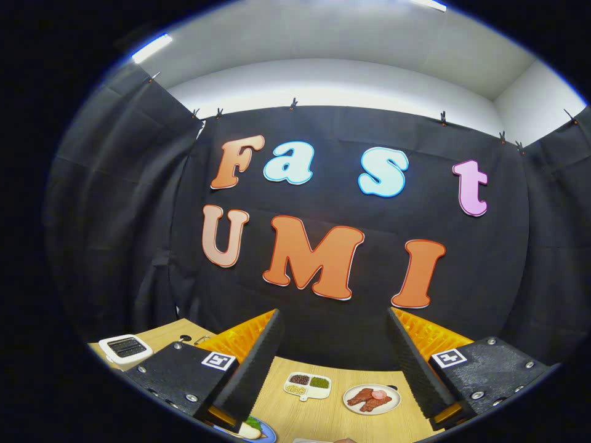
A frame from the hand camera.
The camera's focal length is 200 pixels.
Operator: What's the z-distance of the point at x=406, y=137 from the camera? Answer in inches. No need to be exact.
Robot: about 28 inches
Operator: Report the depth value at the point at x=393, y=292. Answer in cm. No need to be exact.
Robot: about 63 centimeters
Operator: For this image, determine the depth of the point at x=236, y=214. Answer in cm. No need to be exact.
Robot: about 92 centimeters
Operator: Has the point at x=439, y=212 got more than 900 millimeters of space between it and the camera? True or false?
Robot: false
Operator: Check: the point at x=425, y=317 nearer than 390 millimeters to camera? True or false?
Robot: false
